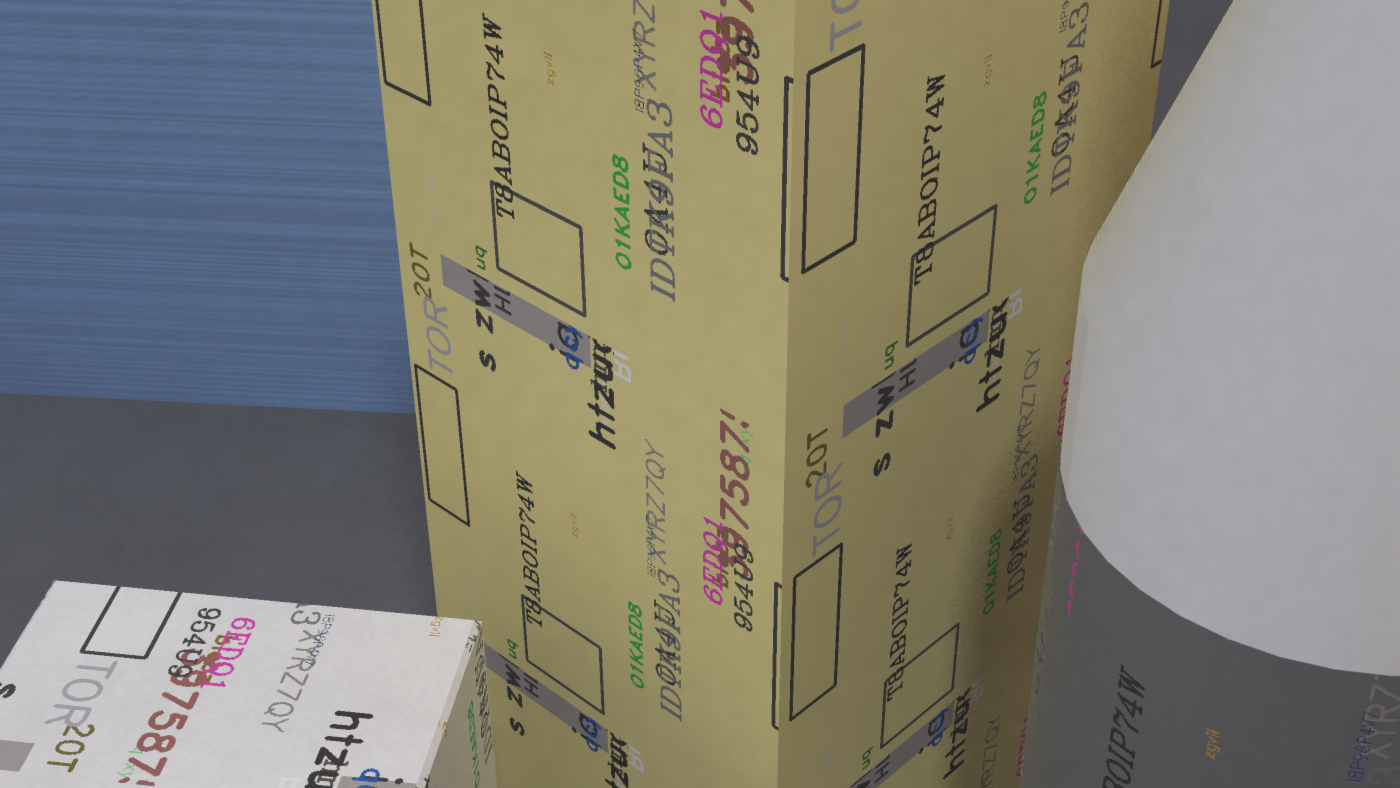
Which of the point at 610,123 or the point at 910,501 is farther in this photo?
the point at 910,501

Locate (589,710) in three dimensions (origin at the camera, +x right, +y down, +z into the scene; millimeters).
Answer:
(-16, 45, 289)

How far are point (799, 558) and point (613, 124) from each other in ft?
0.185

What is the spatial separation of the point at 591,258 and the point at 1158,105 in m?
0.330

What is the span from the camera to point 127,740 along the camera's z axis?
249mm

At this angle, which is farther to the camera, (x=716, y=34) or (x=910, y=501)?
(x=910, y=501)

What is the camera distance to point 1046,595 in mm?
233

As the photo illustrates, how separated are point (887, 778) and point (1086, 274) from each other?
10.1cm

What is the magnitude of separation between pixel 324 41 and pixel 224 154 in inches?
1.32

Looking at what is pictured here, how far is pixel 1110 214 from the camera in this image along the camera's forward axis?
8.41 inches

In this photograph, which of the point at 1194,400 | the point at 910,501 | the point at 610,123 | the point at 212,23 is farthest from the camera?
the point at 212,23

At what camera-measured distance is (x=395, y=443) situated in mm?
420

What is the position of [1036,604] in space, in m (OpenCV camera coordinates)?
(0.049, 0.031, 0.300)

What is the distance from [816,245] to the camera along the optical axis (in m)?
0.220

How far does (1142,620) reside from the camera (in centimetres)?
20.9

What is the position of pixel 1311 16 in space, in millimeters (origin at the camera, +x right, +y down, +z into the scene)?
(54, -33, 181)

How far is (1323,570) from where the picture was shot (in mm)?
192

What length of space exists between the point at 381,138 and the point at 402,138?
135 mm

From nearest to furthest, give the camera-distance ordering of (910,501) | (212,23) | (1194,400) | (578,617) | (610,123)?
(1194,400) → (610,123) → (910,501) → (578,617) → (212,23)

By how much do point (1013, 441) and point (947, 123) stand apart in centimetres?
5.9

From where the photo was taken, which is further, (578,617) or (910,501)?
(578,617)

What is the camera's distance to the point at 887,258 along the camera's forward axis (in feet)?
0.758

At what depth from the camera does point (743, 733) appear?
0.263 meters
